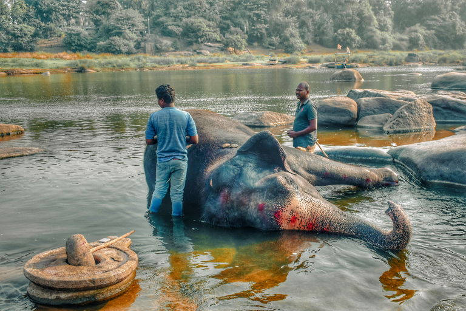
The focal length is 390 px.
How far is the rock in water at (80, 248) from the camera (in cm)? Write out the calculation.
Edges: (80, 234), (80, 266)
Actual size ≈ 32.3 cm
Size in pixels = 266 − 234 = 32 px
Depth = focal length × actual size ÷ size in pixels = 390 × 32.3 ÷ 32 = 393.7 cm
